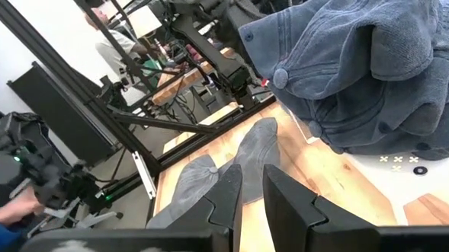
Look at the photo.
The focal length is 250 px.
How far do you have to raise or lower the gripper, in its own frame, to point straight at the top button at <281, 76>, in centimeters? Up: 3.0cm.
Find the left/right offset of the top button at <281, 76> relative to the tips of the gripper. Give it in centimeters. Right: 3.0cm.
Guess how far the top button at <281, 76> is from the lens. Give it in centimeters. 20.9cm.
